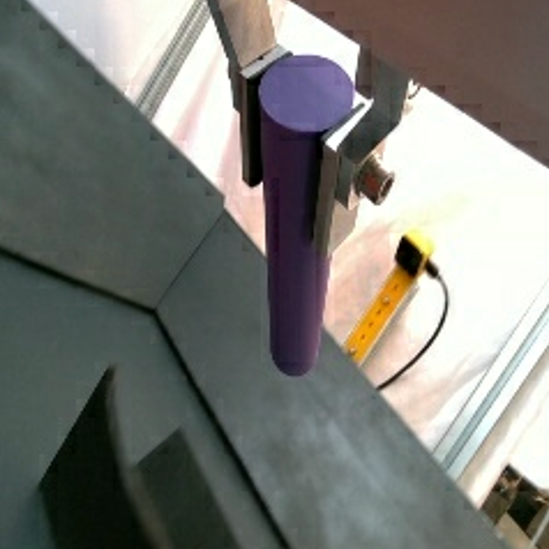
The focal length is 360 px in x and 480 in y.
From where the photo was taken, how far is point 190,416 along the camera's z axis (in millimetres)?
420

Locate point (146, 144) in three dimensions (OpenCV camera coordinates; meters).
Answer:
(-0.185, -0.142, 0.519)

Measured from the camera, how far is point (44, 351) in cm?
30.9

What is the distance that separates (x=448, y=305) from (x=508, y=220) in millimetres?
136

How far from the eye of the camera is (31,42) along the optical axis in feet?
1.257

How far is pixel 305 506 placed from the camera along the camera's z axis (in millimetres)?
396

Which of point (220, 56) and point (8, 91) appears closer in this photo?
point (8, 91)

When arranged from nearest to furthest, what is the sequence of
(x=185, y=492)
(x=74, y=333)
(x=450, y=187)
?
1. (x=185, y=492)
2. (x=74, y=333)
3. (x=450, y=187)

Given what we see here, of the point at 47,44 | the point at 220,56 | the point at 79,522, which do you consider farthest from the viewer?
the point at 220,56

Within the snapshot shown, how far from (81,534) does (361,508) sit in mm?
299

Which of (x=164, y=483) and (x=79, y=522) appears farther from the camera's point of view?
(x=164, y=483)

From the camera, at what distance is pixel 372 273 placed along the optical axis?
0.633 metres

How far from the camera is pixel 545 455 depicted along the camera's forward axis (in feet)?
1.561

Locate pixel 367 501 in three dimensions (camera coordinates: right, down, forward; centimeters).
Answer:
(10.6, 19.3, 40.8)

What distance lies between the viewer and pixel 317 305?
0.574ft

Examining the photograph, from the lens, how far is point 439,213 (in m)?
0.608

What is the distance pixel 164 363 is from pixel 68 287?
132 millimetres

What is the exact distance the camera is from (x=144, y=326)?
48.4 centimetres

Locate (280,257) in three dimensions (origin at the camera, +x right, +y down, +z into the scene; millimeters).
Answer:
(2, -6, 154)

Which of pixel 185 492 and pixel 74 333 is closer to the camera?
pixel 185 492

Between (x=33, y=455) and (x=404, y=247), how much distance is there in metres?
0.493

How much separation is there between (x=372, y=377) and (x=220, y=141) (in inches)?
21.03

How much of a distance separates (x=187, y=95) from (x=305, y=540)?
83.7 centimetres
